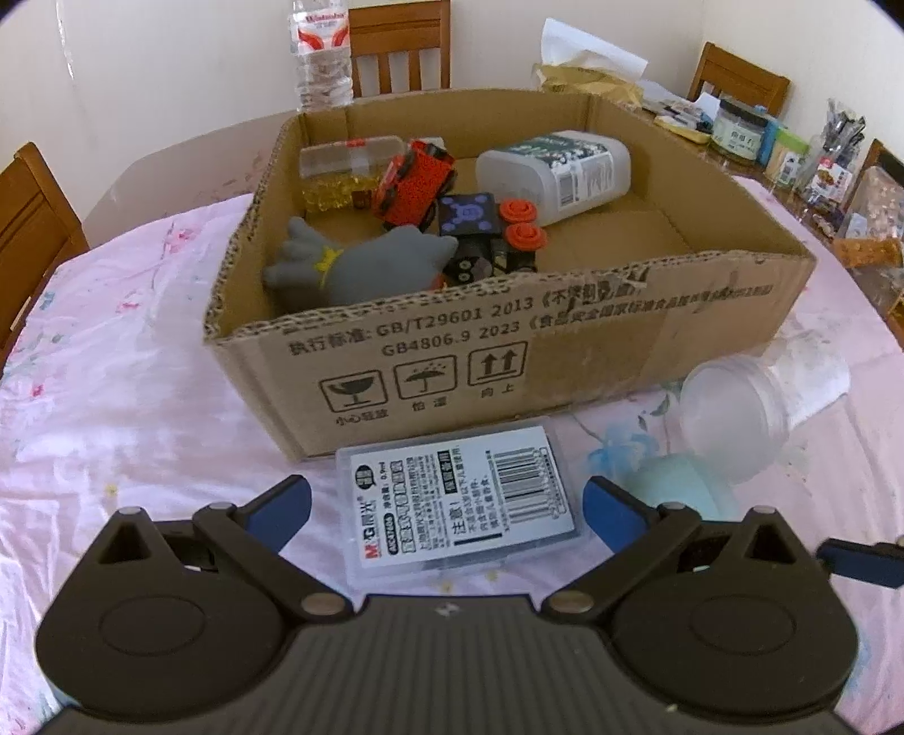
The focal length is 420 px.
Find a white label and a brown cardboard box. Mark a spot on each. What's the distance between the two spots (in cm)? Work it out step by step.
White label: pixel (457, 497), depth ≈ 14.8 cm
Brown cardboard box: pixel (565, 350), depth ≈ 14.3 cm
Offset across the image ≈ 6.5 cm
Depth offset = 14.8 - 14.3 = 0.5 cm
Distance = √(offset across the image² + depth offset²) = √(6.5² + 0.5²) = 6.5 cm
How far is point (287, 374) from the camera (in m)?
0.121
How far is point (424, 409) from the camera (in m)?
0.153
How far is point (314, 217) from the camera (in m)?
0.252
